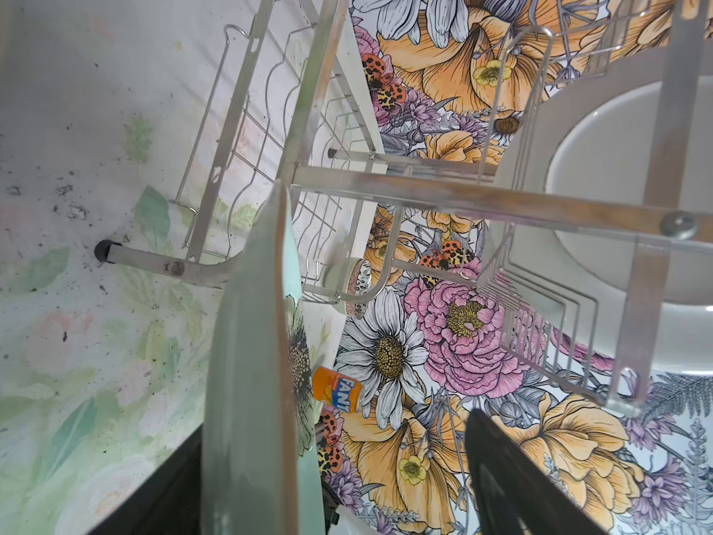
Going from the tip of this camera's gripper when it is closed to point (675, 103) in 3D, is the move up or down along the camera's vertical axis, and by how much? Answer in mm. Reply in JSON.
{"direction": "up", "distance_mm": 115}

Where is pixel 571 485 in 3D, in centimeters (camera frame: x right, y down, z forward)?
(46.9, 44.4, 68.5)

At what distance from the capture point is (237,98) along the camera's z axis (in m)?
0.210

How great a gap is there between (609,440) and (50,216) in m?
0.982

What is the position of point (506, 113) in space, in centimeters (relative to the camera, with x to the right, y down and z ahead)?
(32.6, -31.4, 65.1)

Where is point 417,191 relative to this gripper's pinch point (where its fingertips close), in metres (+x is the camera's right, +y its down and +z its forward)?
(0.033, -0.083, 0.053)

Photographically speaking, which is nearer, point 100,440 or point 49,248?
point 49,248

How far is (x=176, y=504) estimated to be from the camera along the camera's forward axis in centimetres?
6.3

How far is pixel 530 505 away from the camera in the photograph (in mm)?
69

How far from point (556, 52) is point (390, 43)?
0.950 feet

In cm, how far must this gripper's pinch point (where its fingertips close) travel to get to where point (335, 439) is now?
83.1

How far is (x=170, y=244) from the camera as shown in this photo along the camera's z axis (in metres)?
0.275

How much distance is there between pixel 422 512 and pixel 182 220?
32.09 inches

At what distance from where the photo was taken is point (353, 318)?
35.31 inches

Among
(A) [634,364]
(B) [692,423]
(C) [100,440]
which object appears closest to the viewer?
(A) [634,364]

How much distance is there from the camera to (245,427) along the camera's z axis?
0.064 meters

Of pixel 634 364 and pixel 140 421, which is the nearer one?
pixel 634 364

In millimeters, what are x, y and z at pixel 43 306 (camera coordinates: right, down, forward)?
(-210, 24, 196)

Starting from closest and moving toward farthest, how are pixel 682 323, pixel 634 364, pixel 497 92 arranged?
pixel 634 364, pixel 682 323, pixel 497 92

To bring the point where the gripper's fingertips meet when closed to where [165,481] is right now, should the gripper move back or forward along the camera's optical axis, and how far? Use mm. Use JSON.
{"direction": "back", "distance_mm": 31}

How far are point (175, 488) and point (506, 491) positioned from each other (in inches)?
3.07

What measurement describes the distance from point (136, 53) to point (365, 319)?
75.7 cm

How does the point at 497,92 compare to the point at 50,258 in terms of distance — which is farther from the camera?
the point at 497,92

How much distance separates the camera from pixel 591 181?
209 millimetres

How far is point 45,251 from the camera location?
0.625 feet

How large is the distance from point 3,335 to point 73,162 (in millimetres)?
109

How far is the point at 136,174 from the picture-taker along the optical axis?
234 mm
